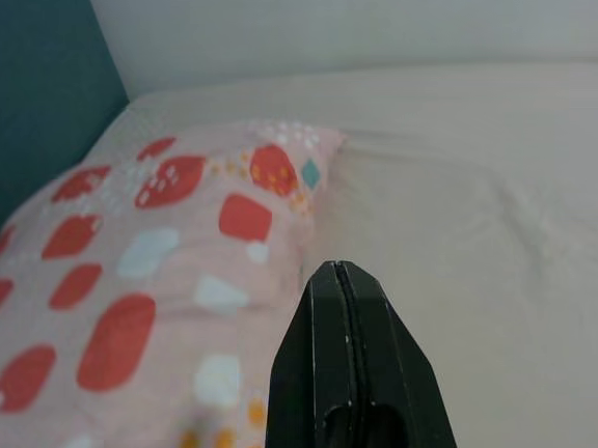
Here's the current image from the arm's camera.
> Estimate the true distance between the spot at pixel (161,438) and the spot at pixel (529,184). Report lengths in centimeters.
52.7cm
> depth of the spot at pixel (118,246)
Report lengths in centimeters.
37.3cm
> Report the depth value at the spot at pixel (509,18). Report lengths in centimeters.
81.8cm
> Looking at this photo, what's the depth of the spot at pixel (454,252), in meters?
0.477m
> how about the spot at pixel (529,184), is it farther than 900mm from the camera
no
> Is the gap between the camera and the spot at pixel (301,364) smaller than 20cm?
yes
